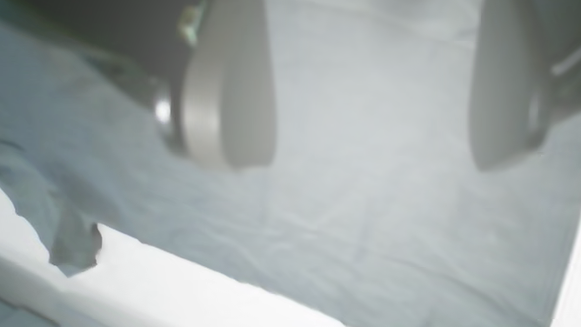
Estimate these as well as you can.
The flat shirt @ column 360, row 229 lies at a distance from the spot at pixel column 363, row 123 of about 0.07 metres.
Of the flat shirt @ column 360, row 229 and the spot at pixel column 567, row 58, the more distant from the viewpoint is the flat shirt @ column 360, row 229.
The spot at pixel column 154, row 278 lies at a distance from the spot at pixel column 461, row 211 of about 0.32 metres.
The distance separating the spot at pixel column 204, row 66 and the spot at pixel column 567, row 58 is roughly 0.06 metres.
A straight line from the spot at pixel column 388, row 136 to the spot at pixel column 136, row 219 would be 0.27 metres long.
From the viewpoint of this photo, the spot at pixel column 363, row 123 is 0.25 metres away.
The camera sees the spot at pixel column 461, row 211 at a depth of 0.24 metres.
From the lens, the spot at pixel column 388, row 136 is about 0.24 metres away.
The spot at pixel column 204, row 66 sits 0.09 metres from the camera.
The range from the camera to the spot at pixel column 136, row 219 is 0.44 metres.
